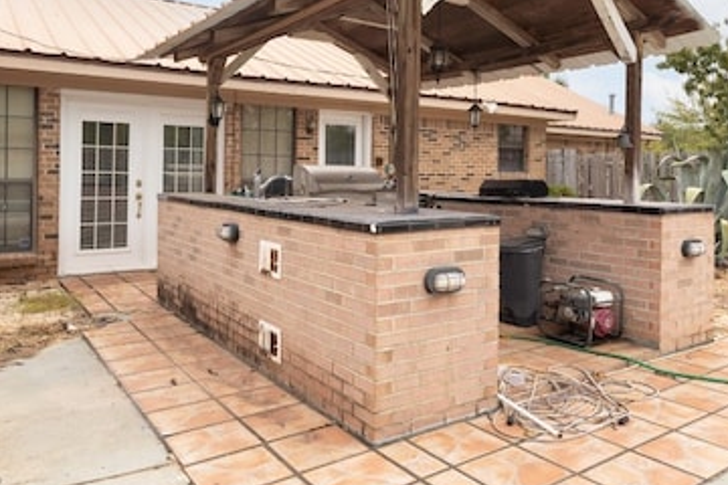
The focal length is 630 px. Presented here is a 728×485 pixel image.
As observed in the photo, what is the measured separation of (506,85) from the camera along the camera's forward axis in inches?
497

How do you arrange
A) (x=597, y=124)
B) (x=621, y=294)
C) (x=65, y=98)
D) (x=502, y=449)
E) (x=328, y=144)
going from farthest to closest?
1. (x=597, y=124)
2. (x=328, y=144)
3. (x=65, y=98)
4. (x=621, y=294)
5. (x=502, y=449)

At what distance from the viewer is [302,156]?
9.27 m

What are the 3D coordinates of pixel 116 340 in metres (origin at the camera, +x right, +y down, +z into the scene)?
(-1.87, 0.73, 5.27)

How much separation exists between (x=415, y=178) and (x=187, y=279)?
9.26ft

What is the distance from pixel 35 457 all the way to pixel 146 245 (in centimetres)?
548

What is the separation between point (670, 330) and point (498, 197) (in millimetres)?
2090

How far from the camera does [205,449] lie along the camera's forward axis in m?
3.27

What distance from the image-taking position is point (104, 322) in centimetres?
585

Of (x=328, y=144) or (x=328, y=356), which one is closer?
(x=328, y=356)

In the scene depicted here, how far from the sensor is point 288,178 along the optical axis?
5892 millimetres

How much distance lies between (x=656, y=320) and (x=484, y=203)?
2051 mm

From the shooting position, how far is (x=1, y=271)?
781 cm

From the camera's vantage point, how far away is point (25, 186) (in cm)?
785

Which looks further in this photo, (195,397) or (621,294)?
(621,294)

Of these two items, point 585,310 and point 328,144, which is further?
point 328,144

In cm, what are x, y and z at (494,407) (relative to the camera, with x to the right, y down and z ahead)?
(75, 92, 360)

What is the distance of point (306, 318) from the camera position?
12.4ft

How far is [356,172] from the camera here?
5842mm

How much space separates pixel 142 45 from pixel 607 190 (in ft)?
28.9

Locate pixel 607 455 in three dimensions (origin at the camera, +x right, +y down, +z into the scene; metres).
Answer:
(1.17, 1.01, 2.99)

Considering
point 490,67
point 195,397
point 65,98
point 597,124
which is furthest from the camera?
point 597,124

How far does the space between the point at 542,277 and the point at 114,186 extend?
559 cm
